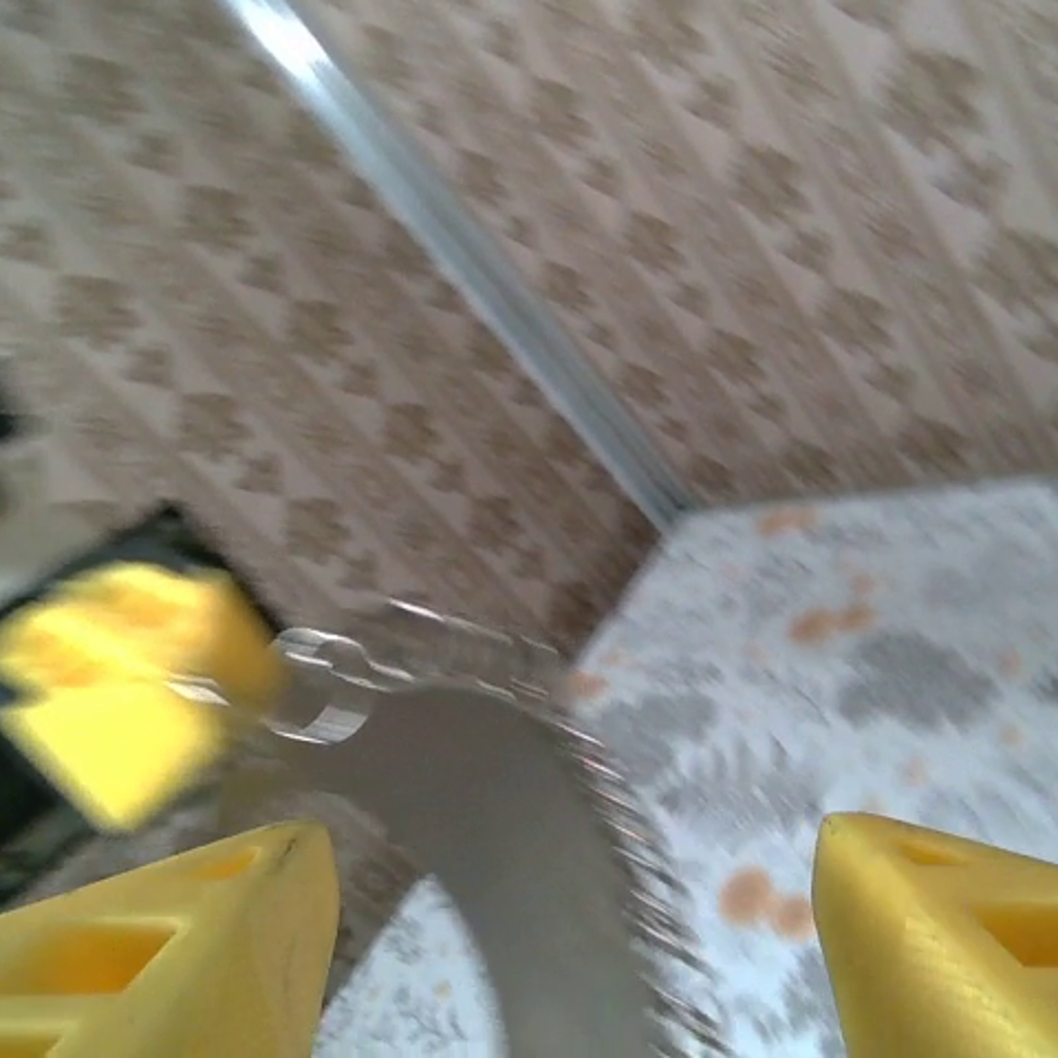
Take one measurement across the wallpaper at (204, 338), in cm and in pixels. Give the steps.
True span: about 42.4 cm
Endpoints: (81, 507), (337, 157)
Span in pixels = sqrt((337 - 81)^2 + (507 - 157)^2) = 434 px
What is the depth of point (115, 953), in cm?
7.1
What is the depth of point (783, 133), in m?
0.624
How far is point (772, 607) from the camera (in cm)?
76.9
